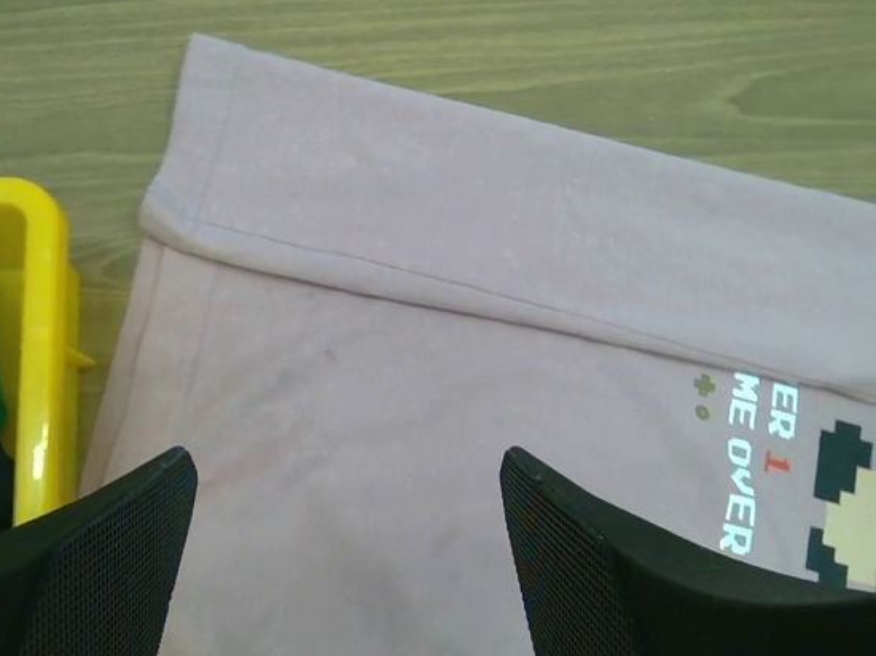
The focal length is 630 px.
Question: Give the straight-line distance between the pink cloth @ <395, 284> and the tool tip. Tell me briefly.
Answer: About 164 mm.

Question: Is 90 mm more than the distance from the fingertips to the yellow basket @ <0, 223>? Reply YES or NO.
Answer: NO

